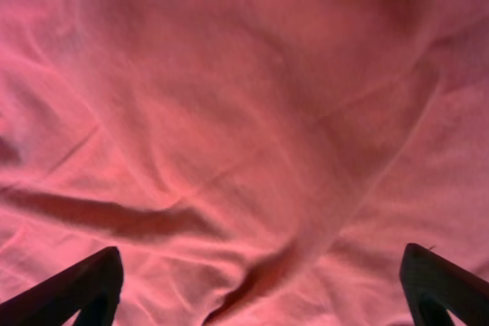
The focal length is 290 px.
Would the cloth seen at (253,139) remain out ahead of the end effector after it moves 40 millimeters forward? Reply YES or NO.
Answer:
YES.
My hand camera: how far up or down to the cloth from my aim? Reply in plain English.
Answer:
The cloth is 18 millimeters up.
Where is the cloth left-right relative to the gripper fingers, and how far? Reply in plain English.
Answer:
Best guess: 3 millimeters left.
